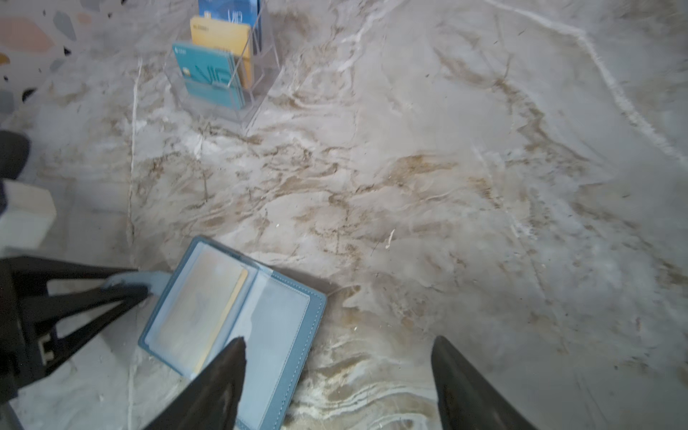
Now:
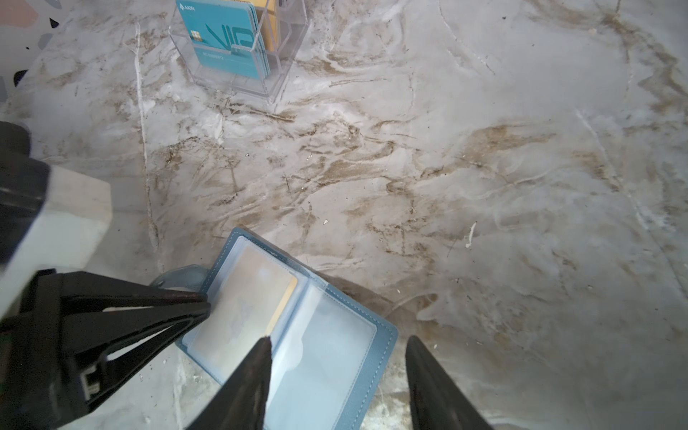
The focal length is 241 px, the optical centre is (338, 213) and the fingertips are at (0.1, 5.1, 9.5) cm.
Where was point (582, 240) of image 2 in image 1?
[471, 244]
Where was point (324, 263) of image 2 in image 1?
[273, 259]
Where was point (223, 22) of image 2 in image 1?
[208, 64]
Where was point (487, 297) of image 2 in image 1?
[398, 288]
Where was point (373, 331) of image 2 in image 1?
[307, 301]
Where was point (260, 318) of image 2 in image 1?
[216, 308]
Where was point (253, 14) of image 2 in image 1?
[232, 60]
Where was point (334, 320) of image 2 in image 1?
[277, 298]
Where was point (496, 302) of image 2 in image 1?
[405, 292]
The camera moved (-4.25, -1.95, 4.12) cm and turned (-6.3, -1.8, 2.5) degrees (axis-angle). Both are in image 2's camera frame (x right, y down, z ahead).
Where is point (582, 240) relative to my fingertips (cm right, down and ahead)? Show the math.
Match in image 1: (471, 244)
Lens distortion: small
With the camera's turn undone = (471, 244) rotated by (6.3, 1.8, -2.5) degrees = (481, 212)
Parallax in x = 481 − 582 = -101 px
Pixels from centre = 481 − 338 = 143 px
Depth = (focal length × move right − pixels from centre × move ahead) / parallax = (241 × (-4.25) − 143 × 4.12) / (-101) = (-1024.25 − 589.16) / (-101) = -1613.41 / (-101) = 16.0 cm
Right of the camera = (x − centre x) × depth / focal length = (582 − 338) × 16.0 / 241 = 16.2 cm
Down from the camera = (y − centre y) × depth / focal length = (240 − 213) × 16.0 / 241 = 1.8 cm
From the fingertips = (right, down, depth) − fingertips = (16.2, 1.8, 16.0) − (0.1, 5.1, 9.5) = (16.1, -3.3, 6.5) cm
Between the fingers? no
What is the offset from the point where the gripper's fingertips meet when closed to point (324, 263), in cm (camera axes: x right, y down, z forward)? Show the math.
Match in image 1: (273, 259)
Lens distortion: small
With the camera's turn undone = (273, 259) rotated by (6.3, 1.8, -2.5) degrees = (283, 234)
Parallax in x = 283 − 324 = -41 px
Pixels from centre = 283 − 338 = -55 px
Depth = (focal length × move right − pixels from centre × move ahead) / parallax = (241 × (-4.25) − (-55) × 4.12) / (-41) = (-1024.25 − (-226.6)) / (-41) = -797.65 / (-41) = 19.5 cm
Right of the camera ≈ -1.1 cm
Down from the camera ≈ 3.7 cm
From the fingertips = (right, down, depth) − fingertips = (-1.1, 3.7, 19.5) − (0.1, 5.1, 9.5) = (-1.2, -1.4, 10.0) cm
Between the fingers? no
